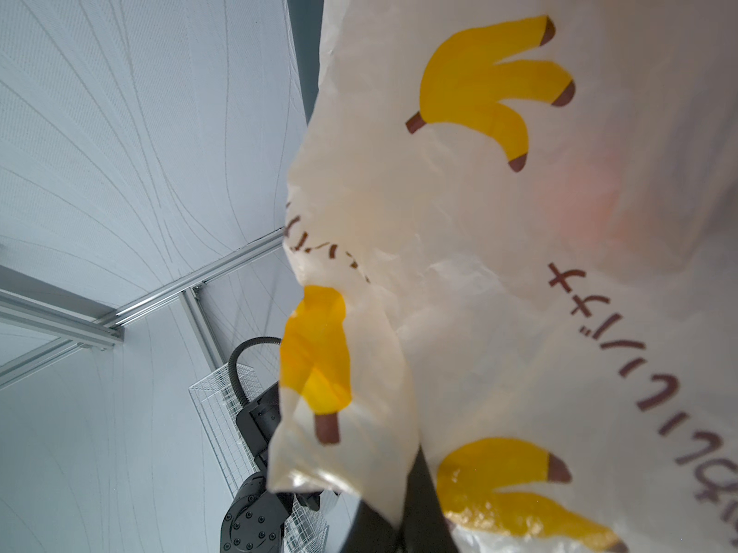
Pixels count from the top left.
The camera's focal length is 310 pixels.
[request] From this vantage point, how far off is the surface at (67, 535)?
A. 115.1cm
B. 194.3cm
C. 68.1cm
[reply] C
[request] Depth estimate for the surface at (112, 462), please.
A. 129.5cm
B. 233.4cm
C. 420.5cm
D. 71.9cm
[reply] D
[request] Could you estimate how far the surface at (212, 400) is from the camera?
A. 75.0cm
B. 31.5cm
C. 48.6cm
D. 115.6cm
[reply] A
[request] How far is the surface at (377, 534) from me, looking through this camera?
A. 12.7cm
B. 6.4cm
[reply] B
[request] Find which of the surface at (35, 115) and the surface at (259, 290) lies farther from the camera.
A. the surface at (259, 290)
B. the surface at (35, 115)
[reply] A
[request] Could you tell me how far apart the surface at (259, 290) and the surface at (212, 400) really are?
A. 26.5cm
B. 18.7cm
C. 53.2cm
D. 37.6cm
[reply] A
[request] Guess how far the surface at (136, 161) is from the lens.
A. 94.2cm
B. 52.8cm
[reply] B
